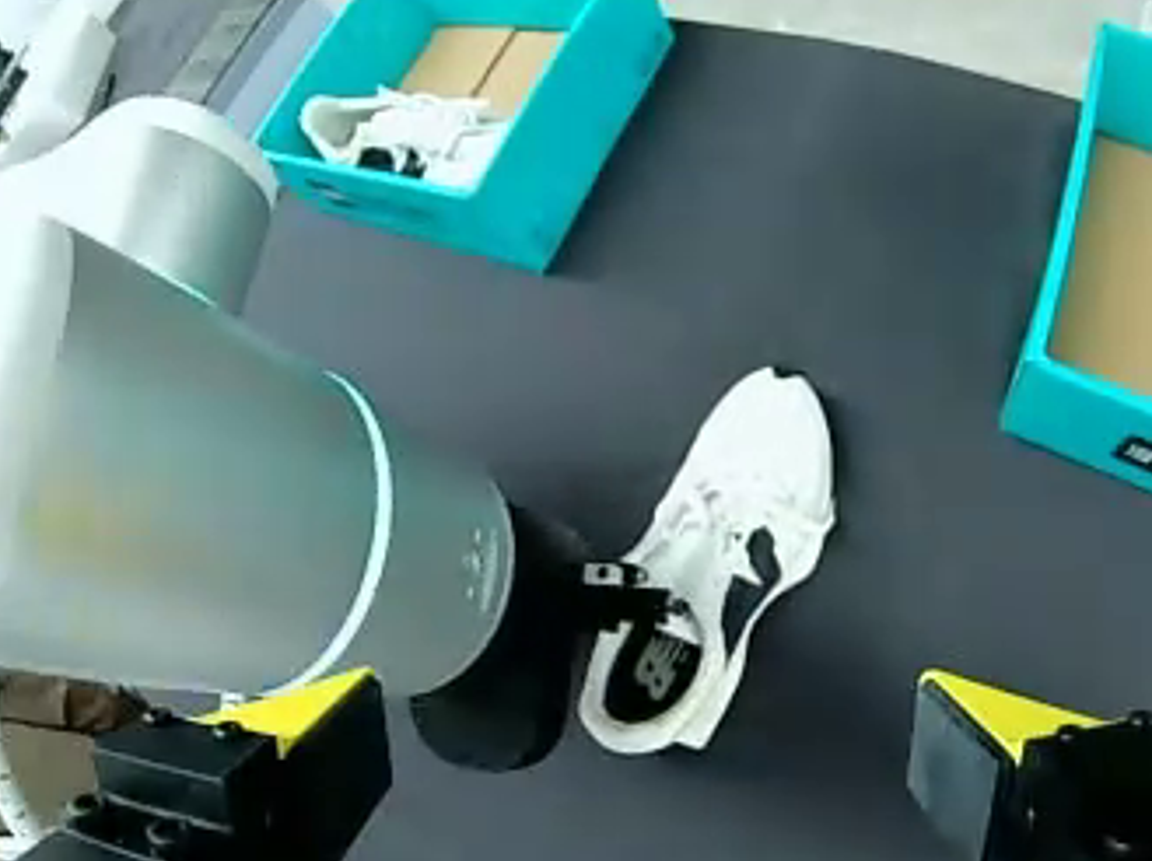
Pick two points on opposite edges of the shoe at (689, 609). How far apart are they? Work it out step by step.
Physical span: about 27.8 cm
Edge pixels: (607, 748), (816, 399)
Apparent span = sqrt((816 - 607)^2 + (748 - 399)^2) = 407 px
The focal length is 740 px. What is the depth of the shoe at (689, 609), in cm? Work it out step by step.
Depth = focal length * physical span / apparent span = 740 * 27.8 / 407 = 50.5 cm
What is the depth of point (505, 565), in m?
0.24
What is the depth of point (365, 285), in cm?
75.1
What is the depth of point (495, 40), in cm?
79.8
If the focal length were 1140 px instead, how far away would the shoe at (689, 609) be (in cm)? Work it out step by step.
Depth = focal length * physical span / apparent span = 1140 * 27.8 / 407 = 77.9 cm
